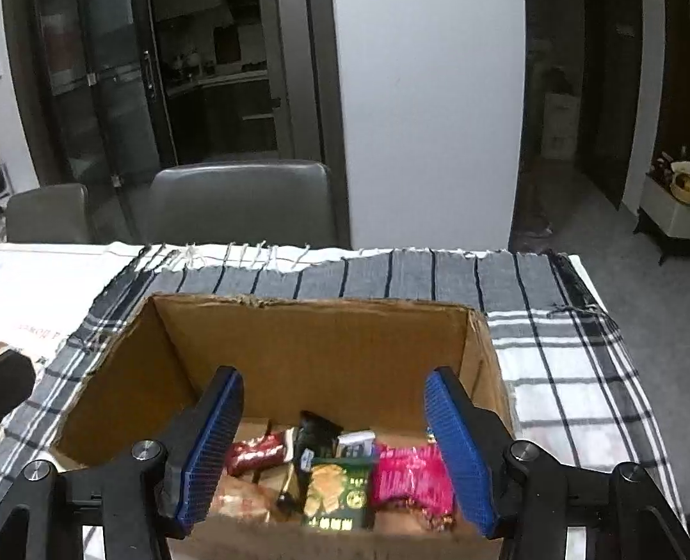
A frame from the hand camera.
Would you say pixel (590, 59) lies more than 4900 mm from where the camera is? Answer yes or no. No
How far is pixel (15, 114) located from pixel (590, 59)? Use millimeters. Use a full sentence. distance from pixel (15, 114) to pixel (590, 59) is roughly 3826 mm
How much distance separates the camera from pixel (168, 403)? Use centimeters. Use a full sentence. Along the camera's viewing axis, pixel (168, 403) is 28.4 cm out.
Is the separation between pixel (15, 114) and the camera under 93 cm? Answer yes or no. No
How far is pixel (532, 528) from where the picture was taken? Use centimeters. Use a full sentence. Seen from the camera, pixel (532, 528) lies at a depth of 5.7 cm.
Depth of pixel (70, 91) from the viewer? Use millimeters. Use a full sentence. Pixel (70, 91) has a depth from the camera of 1354 mm.
